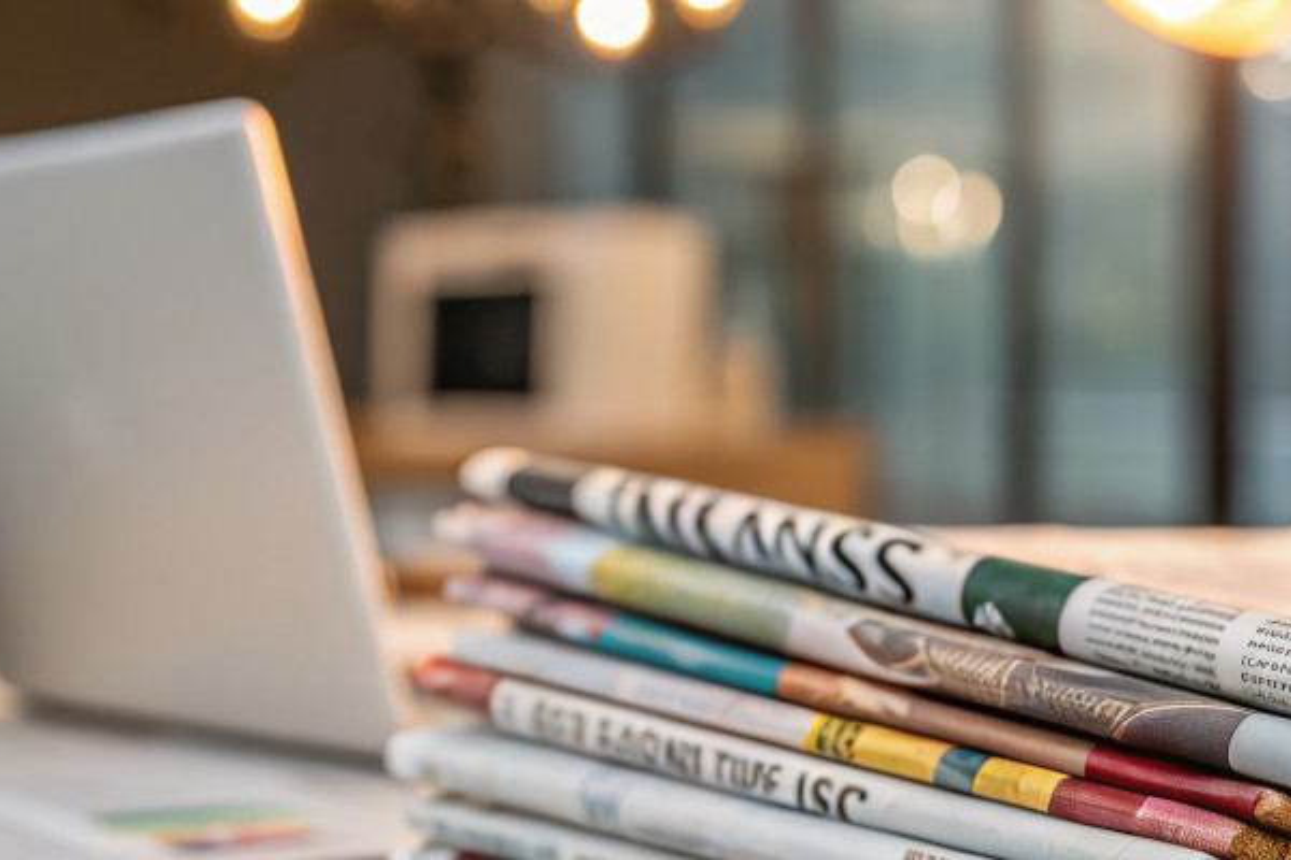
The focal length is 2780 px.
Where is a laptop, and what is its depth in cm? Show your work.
Pixel: (136, 424)
Endpoints: (5, 142), (287, 740)
Apparent size = √((287 − 5)² + (740 − 142)²) = 661 px
Physical size ≈ 22.9 cm
Depth = focal length × physical size ÷ apparent size = 2780 × 22.9 ÷ 661 = 96.3 cm
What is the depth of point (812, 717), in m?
0.671
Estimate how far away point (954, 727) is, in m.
0.649
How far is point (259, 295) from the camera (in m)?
0.902
